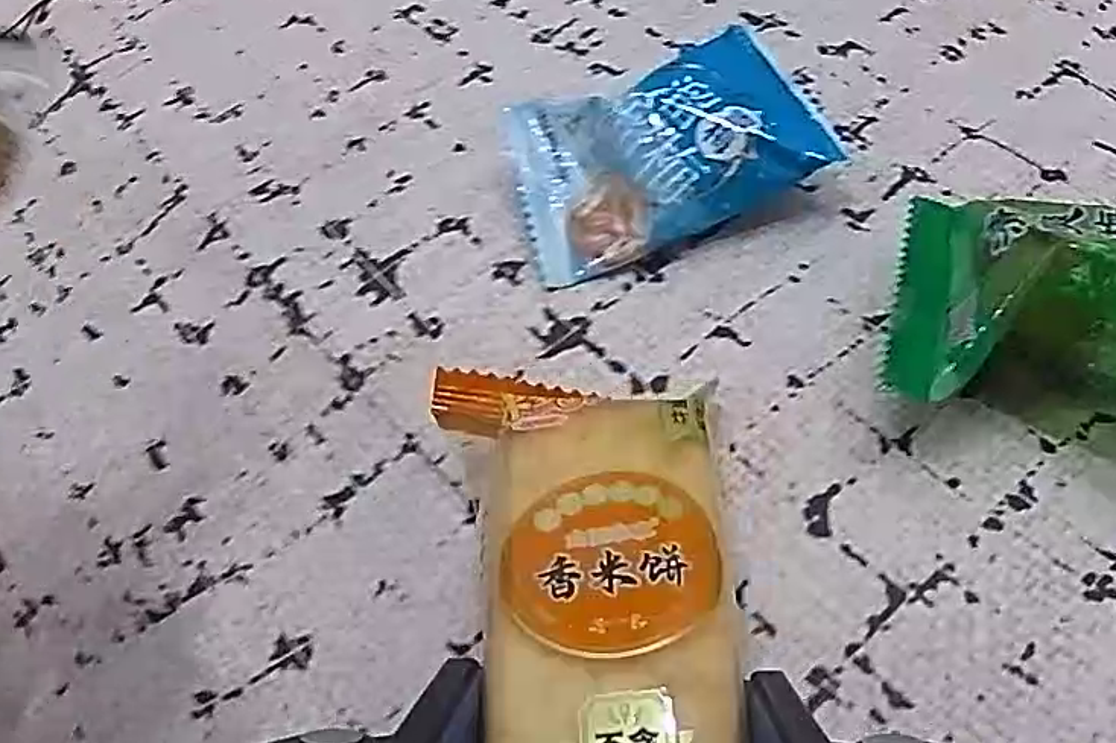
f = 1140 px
If the image were spun a whole turn in its own plane, would the blue packet @ (x=698, y=142) lie to the right or left of the green snack packet @ (x=1086, y=292)?
=> left
With x counting up from the image's left edge, would assigning the green snack packet @ (x=1086, y=292)'s x to the blue packet @ (x=698, y=142) by mistake give an x that is too large or too small?
=> too large
In a coordinate system for this image where y increases upward, would the blue packet @ (x=698, y=142) get a higher y value than the green snack packet @ (x=1086, y=292)?
=> yes
